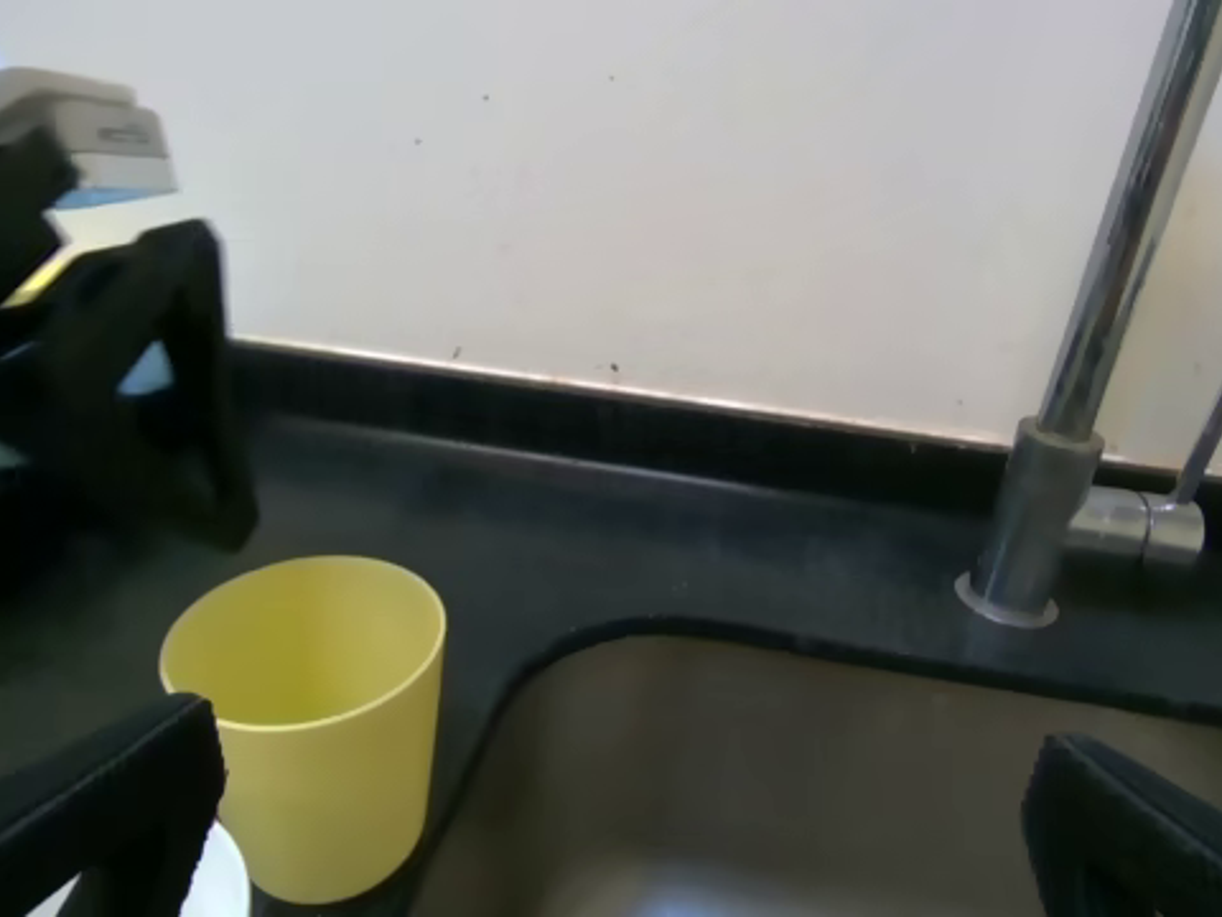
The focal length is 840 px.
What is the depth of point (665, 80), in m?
0.447
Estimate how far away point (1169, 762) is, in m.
0.352
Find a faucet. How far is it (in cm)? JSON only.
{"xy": [1060, 513], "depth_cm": 38.7}
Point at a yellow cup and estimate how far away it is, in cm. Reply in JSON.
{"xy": [306, 645], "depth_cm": 27.6}
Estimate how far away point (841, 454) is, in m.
0.493
